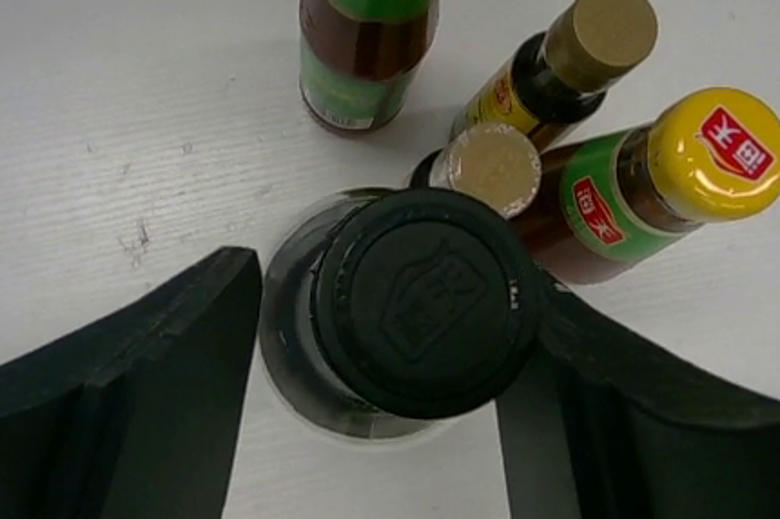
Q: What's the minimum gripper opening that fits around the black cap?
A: Probably around 1.2 in.
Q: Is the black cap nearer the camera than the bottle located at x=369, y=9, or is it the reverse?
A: The black cap is in front.
